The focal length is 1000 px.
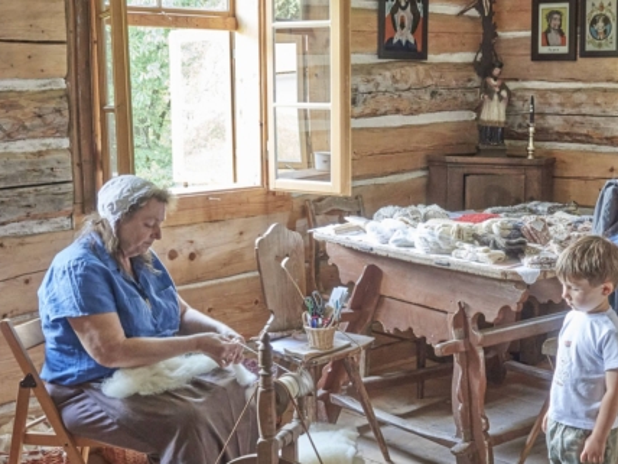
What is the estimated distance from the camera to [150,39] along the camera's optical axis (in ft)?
21.4

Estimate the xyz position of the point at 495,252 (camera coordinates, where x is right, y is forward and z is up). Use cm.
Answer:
(72, 383, -8)

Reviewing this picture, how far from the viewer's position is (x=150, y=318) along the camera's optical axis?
3440 mm

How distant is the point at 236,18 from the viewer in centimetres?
484

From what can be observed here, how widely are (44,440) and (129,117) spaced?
124cm

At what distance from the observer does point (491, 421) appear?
477cm

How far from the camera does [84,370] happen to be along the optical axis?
3.31 m

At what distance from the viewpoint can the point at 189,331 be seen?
363 cm

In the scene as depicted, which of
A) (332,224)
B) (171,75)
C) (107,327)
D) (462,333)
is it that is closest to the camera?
(107,327)

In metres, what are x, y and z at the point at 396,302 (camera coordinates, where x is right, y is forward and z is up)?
(0.38, 4.28, -0.30)

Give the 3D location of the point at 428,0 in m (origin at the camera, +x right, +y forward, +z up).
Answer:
(0.65, 5.43, 1.27)

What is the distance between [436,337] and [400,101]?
5.69ft

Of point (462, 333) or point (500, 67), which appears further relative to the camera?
point (500, 67)

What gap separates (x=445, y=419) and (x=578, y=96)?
1.95 meters

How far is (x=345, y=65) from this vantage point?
4421 mm

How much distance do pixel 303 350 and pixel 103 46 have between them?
4.58ft

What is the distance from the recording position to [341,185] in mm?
4493

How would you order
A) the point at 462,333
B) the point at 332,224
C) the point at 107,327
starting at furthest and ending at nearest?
the point at 332,224 > the point at 462,333 > the point at 107,327

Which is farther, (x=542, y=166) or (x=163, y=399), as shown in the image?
(x=542, y=166)

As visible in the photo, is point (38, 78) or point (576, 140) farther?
point (576, 140)

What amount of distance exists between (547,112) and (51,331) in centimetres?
327

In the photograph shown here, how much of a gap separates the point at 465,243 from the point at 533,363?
1772 mm

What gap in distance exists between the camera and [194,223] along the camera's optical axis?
4.63 m
